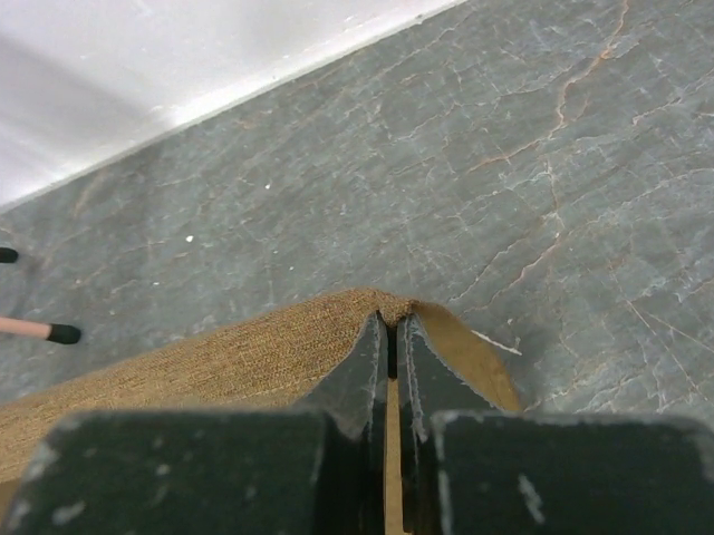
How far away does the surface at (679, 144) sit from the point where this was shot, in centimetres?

31

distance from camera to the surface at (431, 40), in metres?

0.44

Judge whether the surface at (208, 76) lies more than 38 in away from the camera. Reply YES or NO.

NO

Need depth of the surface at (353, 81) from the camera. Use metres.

0.47

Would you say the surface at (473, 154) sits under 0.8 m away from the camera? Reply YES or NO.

YES

